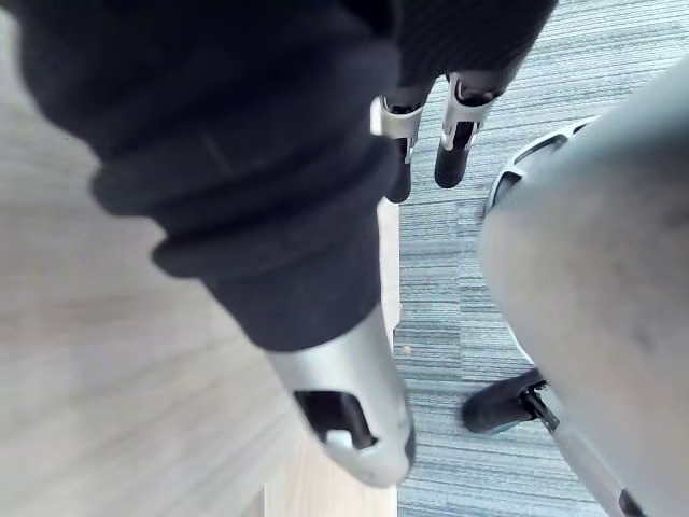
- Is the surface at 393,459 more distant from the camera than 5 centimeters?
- yes
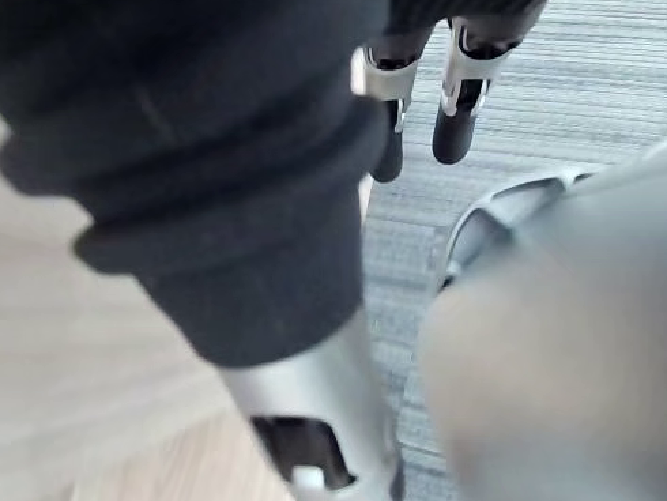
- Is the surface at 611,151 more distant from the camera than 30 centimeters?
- yes
